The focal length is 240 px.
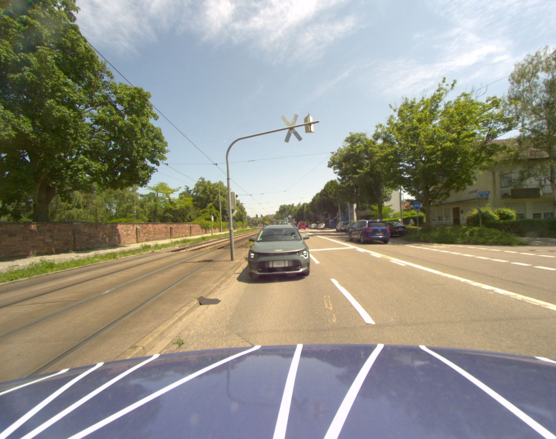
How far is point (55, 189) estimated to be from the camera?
17.7m

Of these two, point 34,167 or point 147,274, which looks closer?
point 147,274

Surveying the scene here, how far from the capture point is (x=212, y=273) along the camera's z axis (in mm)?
8608

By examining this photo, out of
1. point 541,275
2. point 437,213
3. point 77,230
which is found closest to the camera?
point 541,275

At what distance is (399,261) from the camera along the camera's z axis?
894cm

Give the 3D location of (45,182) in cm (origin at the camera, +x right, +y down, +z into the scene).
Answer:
(-1430, -230, 1647)

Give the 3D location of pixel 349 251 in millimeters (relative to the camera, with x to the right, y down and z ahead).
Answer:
(4081, 1793, 12891)

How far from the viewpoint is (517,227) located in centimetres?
1544

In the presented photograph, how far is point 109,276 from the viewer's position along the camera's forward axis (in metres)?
9.20

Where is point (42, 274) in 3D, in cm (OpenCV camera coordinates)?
(-822, 195, 929)

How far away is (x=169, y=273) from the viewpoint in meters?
9.08

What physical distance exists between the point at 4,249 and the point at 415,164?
27971 mm

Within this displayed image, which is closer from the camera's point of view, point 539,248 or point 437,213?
point 539,248

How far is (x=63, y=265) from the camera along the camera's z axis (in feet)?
37.5

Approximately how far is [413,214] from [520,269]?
3493 centimetres

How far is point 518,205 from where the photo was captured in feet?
65.2

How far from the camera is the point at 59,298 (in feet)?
21.5

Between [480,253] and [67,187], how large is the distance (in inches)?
896

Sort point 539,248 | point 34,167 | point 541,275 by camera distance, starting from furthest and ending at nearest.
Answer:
point 34,167
point 539,248
point 541,275

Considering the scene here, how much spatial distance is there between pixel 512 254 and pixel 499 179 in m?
15.7

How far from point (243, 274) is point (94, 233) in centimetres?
1704

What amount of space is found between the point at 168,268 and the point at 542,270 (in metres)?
13.0
